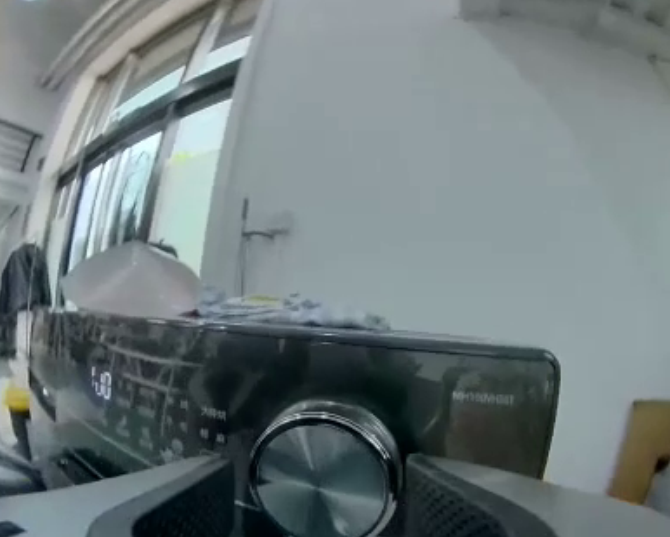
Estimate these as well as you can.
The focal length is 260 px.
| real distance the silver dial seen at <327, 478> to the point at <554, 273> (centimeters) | 95.4 |
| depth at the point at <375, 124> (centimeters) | 97.8 |
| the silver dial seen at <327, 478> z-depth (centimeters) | 8.2 |
